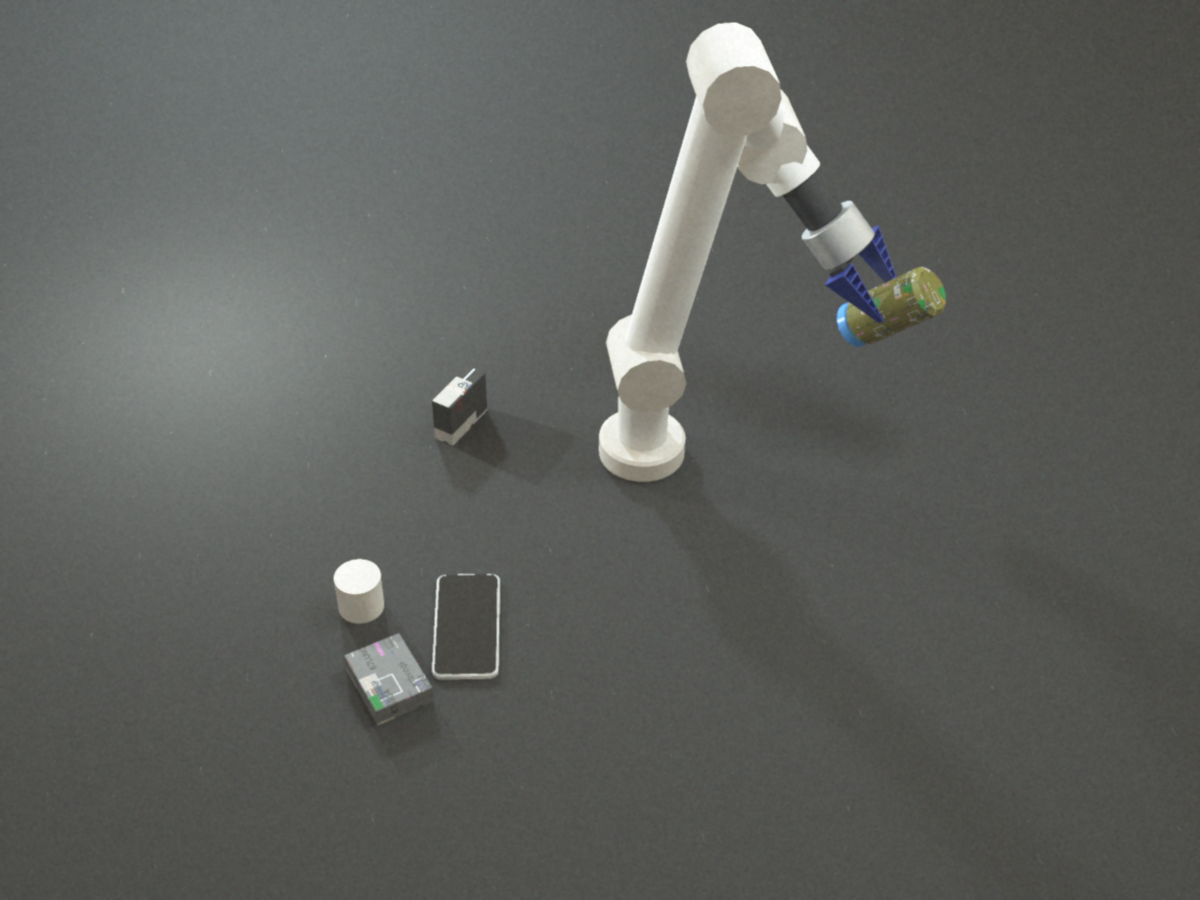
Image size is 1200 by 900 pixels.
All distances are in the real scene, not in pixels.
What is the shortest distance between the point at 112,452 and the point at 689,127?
87.6 cm

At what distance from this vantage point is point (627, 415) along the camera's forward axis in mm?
1921

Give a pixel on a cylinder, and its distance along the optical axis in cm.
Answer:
(359, 591), 175.0 cm

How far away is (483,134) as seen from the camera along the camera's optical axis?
2.564 metres

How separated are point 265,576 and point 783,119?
0.818 meters

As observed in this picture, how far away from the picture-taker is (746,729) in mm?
1681

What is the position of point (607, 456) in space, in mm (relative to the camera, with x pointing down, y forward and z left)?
(8, 1959, -10)

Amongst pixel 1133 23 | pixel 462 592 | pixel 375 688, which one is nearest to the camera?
pixel 375 688

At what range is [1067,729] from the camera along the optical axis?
1.687 metres

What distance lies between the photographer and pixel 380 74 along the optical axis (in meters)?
2.704

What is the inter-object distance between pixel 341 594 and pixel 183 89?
1.275m

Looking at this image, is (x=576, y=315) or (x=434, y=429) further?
(x=576, y=315)

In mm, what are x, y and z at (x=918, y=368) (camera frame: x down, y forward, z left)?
(-114, 2135, -446)

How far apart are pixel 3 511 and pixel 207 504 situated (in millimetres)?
252

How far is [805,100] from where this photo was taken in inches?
104.71

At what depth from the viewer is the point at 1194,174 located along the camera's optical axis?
250.6cm

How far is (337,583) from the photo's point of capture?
5.770 feet
